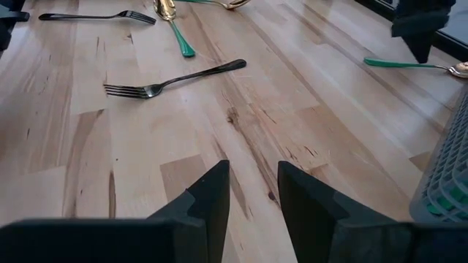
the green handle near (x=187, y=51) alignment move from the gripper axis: left: 0.084 meters, up: 0.040 meters
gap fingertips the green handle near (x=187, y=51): 0.320 meters
